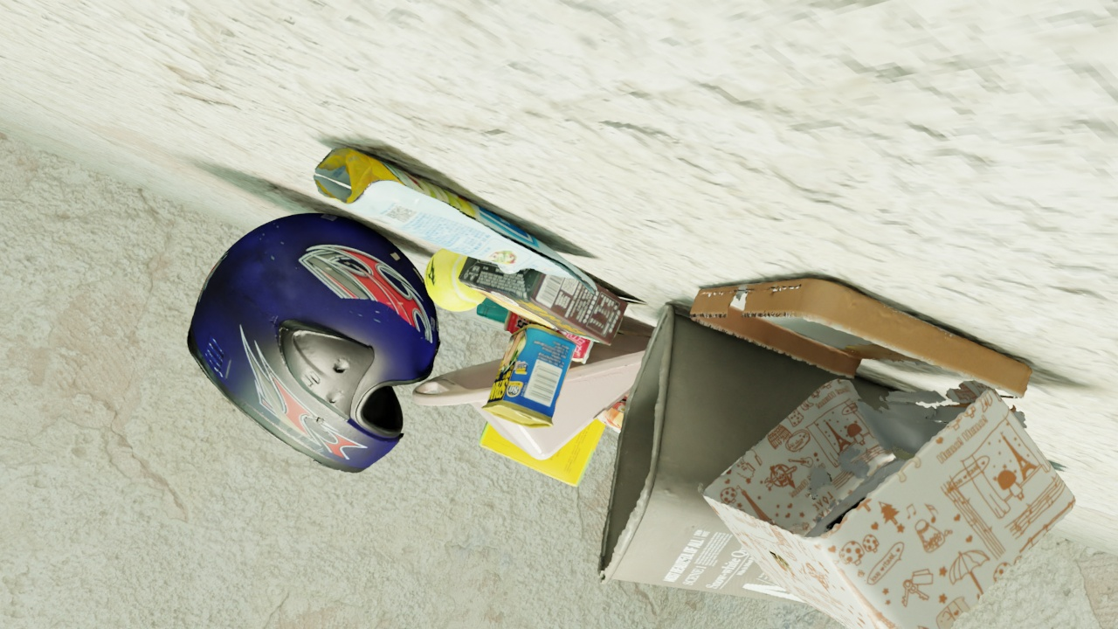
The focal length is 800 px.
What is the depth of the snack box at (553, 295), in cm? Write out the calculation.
Edges: (459, 272), (621, 320)
True size ~ 15.0 cm
Size in the image = sqrt((621 - 459)**2 + (320 - 272)**2) = 169 px
Depth = focal length * true size / size in the image = 800 * 15.0 / 169 = 71.0 cm
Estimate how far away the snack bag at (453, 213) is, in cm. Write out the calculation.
Edges: (317, 164), (596, 288)
True size ~ 21.1 cm
Size in the image = sqrt((596 - 317)**2 + (288 - 164)**2) = 305 px
Depth = focal length * true size / size in the image = 800 * 21.1 / 305 = 55.3 cm
